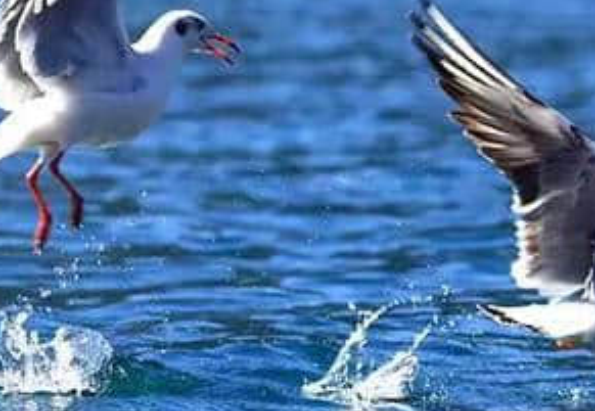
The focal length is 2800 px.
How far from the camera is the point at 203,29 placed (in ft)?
48.6

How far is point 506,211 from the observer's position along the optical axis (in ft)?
68.4

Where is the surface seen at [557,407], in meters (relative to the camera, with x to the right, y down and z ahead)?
(1.40, 1.09, 15.08)

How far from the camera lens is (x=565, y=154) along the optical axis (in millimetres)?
13497

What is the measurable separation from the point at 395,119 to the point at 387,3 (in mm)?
9435

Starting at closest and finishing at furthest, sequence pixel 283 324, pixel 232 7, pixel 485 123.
pixel 485 123 < pixel 283 324 < pixel 232 7

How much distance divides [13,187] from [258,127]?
330 centimetres

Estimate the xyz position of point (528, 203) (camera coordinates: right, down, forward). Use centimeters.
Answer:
(114, -1, 1378)

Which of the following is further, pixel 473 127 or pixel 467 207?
pixel 467 207

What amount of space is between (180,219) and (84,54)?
573 centimetres

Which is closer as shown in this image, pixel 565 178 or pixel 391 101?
pixel 565 178

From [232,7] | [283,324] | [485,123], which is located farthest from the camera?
[232,7]

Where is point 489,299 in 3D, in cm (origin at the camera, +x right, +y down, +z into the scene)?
(124, 61, 1802)

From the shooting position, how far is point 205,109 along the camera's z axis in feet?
82.6

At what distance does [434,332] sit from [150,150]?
21.3 feet

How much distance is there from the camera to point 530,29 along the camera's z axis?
31.2 m

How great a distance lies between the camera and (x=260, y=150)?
75.2 feet

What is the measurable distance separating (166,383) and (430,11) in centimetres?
313

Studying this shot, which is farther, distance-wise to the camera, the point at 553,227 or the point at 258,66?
the point at 258,66

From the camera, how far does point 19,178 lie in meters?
21.7

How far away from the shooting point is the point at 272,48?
1142 inches

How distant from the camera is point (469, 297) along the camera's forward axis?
18044mm

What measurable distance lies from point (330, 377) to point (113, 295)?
270 centimetres
